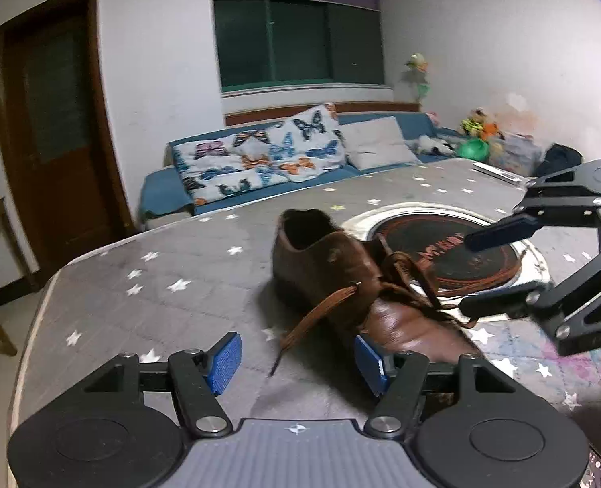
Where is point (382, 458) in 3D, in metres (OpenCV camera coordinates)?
(0.015, 0.039, 0.043)

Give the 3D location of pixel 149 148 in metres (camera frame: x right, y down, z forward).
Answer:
(-1.013, -0.661, 1.768)

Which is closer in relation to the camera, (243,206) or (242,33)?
(243,206)

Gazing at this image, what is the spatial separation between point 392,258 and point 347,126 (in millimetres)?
2146

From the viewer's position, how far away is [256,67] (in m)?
2.49

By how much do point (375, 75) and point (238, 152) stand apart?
2281 millimetres

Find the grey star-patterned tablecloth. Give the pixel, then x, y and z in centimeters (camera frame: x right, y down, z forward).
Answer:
[137, 305], at (-20.3, 7.3, 32.6)

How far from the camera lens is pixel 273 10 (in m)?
2.28

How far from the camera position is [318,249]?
0.23m

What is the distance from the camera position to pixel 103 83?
1.42 m

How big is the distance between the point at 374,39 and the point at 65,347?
3821 mm

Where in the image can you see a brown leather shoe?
(329, 261)

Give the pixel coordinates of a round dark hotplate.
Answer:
(450, 245)

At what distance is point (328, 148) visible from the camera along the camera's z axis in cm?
204.5

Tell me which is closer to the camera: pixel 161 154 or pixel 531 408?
pixel 531 408

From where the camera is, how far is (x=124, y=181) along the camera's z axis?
1760mm

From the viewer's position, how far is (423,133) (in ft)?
8.20

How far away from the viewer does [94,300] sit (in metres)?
0.34

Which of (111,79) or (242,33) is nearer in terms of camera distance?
(111,79)

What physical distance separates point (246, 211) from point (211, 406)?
1.692 feet
